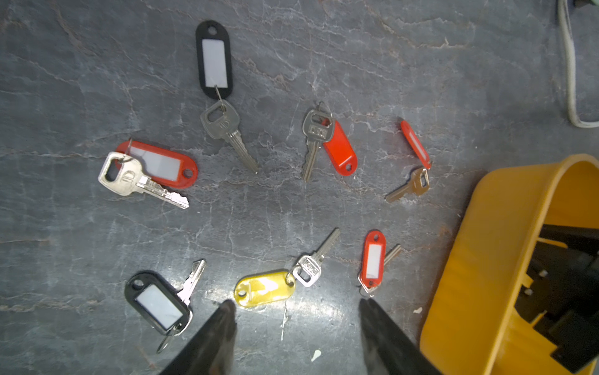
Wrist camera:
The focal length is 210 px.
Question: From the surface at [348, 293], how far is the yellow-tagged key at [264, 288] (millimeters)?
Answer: around 80 mm

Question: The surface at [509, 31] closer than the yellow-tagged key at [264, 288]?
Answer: no

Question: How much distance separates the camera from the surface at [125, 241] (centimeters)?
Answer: around 13.9 cm

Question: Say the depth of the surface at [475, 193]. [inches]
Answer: around 8.7 in

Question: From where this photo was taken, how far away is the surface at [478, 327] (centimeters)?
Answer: around 17.6 cm

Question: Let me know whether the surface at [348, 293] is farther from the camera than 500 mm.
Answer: no

